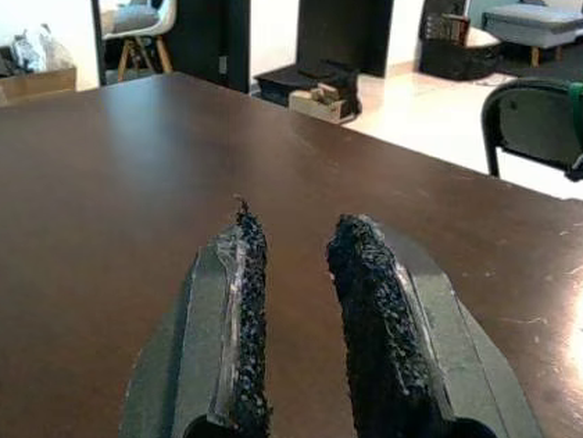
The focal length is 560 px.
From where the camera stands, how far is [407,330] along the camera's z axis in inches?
3.17

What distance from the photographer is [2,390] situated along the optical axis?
0.303m

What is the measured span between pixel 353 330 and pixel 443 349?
19 mm

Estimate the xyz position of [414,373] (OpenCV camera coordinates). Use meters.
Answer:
(0.016, 0.020, 0.075)

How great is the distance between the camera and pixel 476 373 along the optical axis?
0.247 ft

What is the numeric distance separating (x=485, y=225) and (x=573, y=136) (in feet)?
1.507

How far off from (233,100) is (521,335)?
20.77 inches

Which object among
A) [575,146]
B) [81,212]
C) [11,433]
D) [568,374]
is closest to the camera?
[11,433]

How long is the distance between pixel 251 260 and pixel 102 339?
0.930ft

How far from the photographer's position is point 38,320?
35.6 cm

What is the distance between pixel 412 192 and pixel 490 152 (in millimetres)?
496

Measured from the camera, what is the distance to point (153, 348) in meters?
0.078

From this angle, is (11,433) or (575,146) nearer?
(11,433)

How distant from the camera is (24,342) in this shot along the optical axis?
0.337m

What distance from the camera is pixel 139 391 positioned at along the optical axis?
2.88 inches

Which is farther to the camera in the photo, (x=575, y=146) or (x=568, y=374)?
(x=575, y=146)

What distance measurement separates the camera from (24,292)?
1.243ft

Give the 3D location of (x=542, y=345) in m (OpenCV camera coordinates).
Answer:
(0.148, 0.074, 0.352)

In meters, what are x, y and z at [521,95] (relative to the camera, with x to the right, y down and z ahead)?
(0.363, -0.197, 0.902)

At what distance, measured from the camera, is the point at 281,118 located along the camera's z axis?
717 mm

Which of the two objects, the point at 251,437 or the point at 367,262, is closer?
the point at 251,437

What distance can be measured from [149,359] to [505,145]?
0.980 meters

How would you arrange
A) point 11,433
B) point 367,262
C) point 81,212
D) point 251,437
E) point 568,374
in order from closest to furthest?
point 251,437
point 367,262
point 11,433
point 568,374
point 81,212
